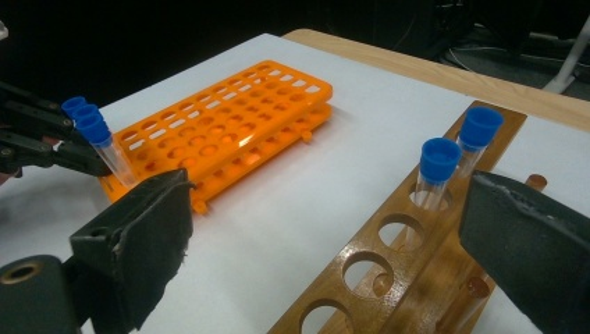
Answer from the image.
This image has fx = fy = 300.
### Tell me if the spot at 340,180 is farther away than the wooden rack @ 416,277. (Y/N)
Y.

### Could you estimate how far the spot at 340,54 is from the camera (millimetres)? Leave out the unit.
537

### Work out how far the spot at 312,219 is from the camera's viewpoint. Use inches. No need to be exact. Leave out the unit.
11

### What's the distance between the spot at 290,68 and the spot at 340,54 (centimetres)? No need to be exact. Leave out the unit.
20

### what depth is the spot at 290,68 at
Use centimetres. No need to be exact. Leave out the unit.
37

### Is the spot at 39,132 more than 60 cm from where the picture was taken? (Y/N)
N.

